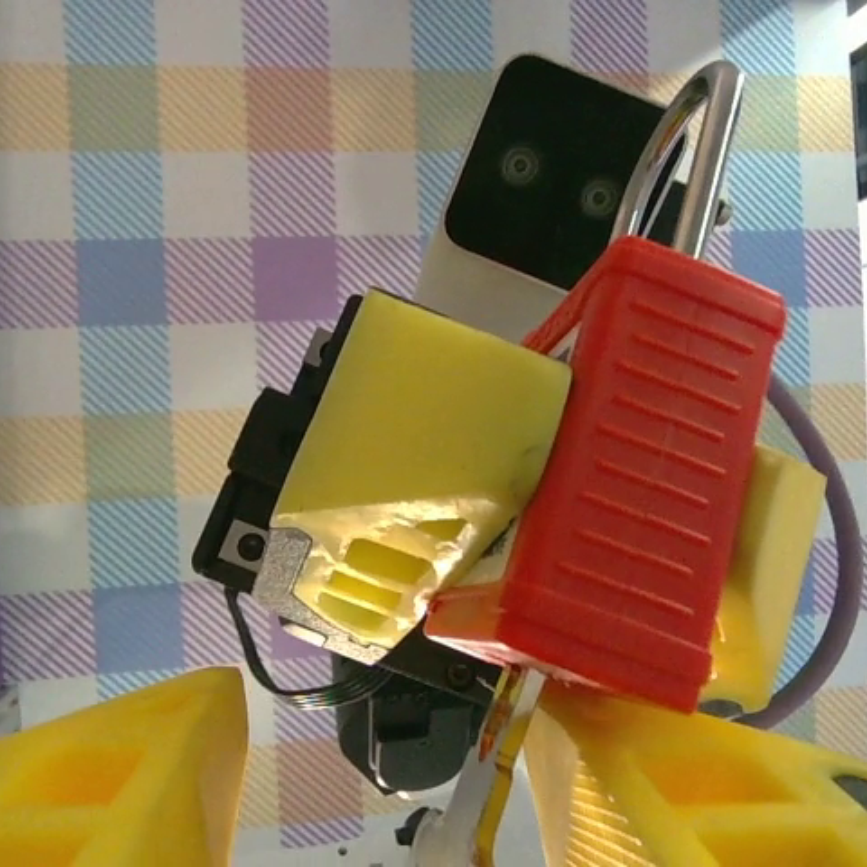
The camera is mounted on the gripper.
<question>sideways + vertical offset from gripper axis to the red padlock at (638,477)
[A] left 2.4 cm and up 3.9 cm
[B] right 2.4 cm and down 3.9 cm
[C] left 2.4 cm and down 3.9 cm
[D] right 2.4 cm and up 3.9 cm</question>
<answer>[D] right 2.4 cm and up 3.9 cm</answer>
